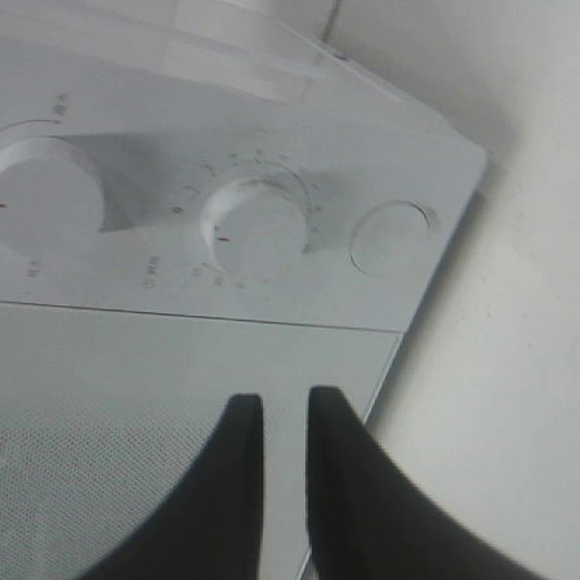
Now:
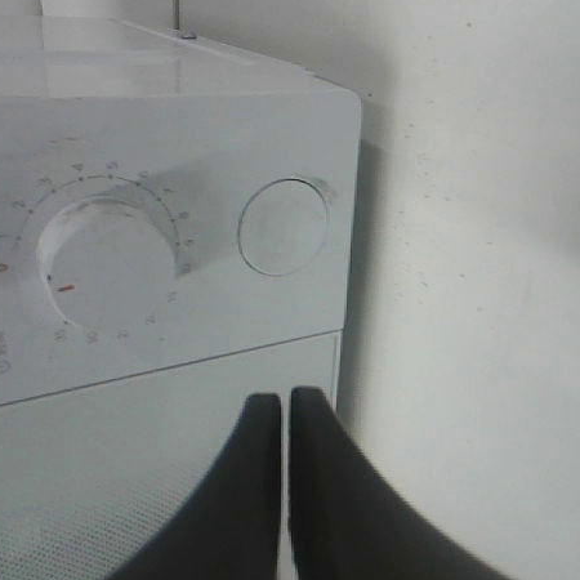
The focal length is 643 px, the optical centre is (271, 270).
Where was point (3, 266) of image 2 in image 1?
[179, 209]
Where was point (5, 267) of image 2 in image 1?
[180, 210]
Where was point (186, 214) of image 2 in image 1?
[321, 208]
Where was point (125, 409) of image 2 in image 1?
[221, 343]
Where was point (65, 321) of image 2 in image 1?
[205, 263]
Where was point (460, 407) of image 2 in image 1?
[488, 424]
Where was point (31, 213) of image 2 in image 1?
[213, 176]
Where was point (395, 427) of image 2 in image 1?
[424, 424]
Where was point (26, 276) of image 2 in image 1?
[192, 221]
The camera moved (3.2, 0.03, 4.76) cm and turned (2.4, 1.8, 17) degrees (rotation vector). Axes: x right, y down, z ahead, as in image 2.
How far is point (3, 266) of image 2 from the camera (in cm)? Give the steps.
Same point in image 1: (179, 209)
Lens distortion: small
Without the rotation = (179, 209) rotated by (-2.4, -1.8, -17) degrees = (149, 268)
Disparity in x = 149 - 3 = 146 px
Pixels from centre = 149 - 271 = -122 px
Depth = (focal length · move right - pixels from centre · move ahead) / disparity = (643 · 3.2 - (-122) · 4.76) / 146 = (2057.6 - (-580.72)) / 146 = 2638.32 / 146 = 18.1 cm
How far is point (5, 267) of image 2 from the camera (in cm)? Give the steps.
Same point in image 1: (180, 210)
Lens distortion: small
Without the rotation = (180, 210) rotated by (-2.4, -1.8, -17) degrees = (150, 269)
Disparity in x = 150 - 5 = 145 px
Pixels from centre = 150 - 271 = -121 px
Depth = (focal length · move right - pixels from centre · move ahead) / disparity = (643 · 3.2 - (-121) · 4.76) / 145 = (2057.6 - (-575.96)) / 145 = 2633.56 / 145 = 18.2 cm
